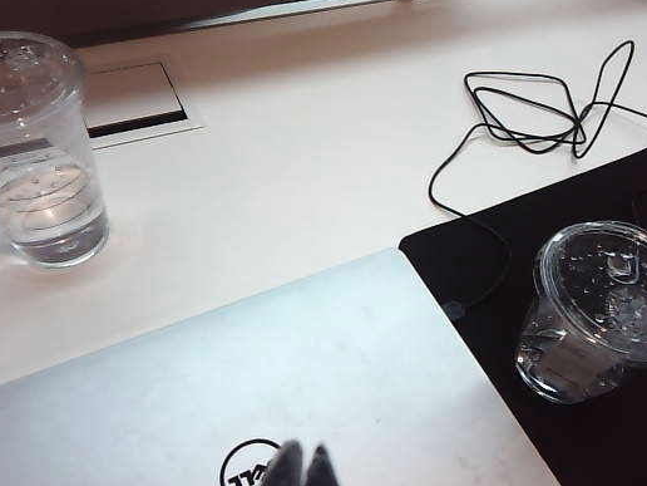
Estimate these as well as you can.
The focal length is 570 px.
Input: Locate the laptop and estimate the distance from the camera (inches).
Output: x=238, y=401, 14.3 inches
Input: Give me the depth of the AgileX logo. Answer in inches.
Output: AgileX logo not found
